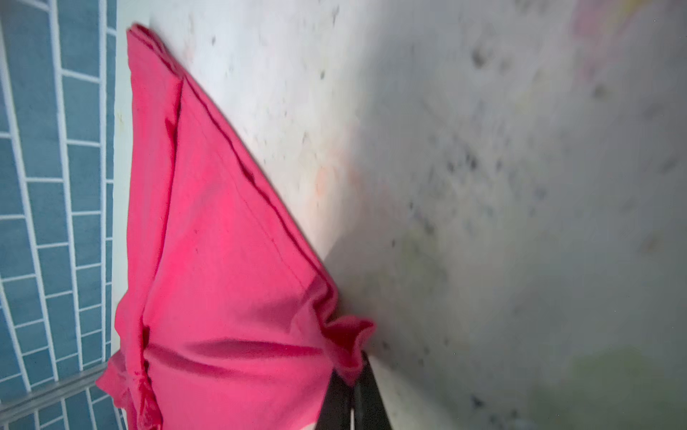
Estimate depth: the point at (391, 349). Somewhere near 93 mm.
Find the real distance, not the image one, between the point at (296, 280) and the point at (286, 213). They're about 33 mm apart.
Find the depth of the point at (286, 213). 124 mm, roughly.
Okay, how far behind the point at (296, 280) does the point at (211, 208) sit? The point at (211, 208) sits 43 mm further back.
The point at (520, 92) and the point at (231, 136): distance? Estimated: 145 mm.
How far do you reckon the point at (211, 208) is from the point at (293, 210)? About 80 mm, straight-line.
